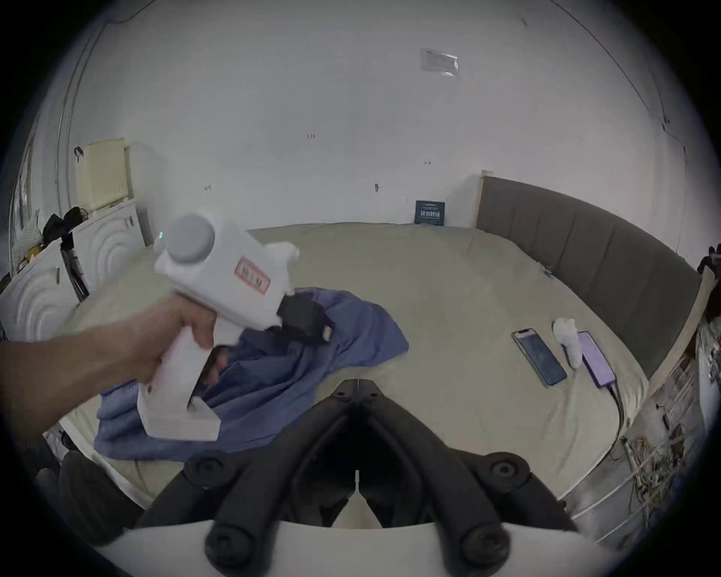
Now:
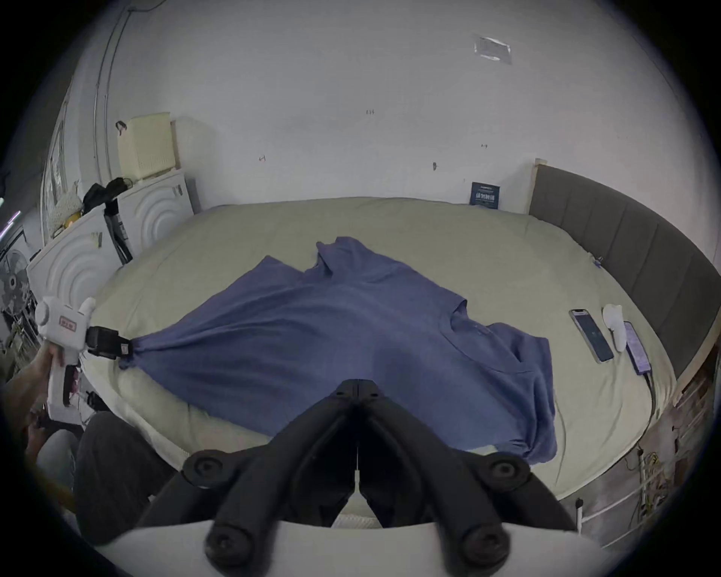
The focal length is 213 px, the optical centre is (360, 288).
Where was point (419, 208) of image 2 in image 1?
[359, 233]
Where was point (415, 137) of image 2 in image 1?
[357, 160]
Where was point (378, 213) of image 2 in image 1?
[315, 243]
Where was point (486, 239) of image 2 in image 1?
[423, 263]
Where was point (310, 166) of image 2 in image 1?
[253, 194]
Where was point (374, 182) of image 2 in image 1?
[317, 207]
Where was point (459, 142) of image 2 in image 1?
[401, 161]
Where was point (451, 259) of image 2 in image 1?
[379, 290]
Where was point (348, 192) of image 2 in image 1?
[291, 219]
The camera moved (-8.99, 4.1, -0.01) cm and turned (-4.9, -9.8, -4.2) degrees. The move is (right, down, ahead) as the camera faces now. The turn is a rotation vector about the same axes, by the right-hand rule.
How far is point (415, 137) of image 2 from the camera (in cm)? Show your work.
Same point in image 1: (357, 160)
Lens distortion: too large to triangulate
Estimated depth ≈ 89.0 cm
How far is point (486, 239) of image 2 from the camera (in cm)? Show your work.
Same point in image 1: (423, 263)
Lens distortion: too large to triangulate
Estimated depth ≈ 57.5 cm
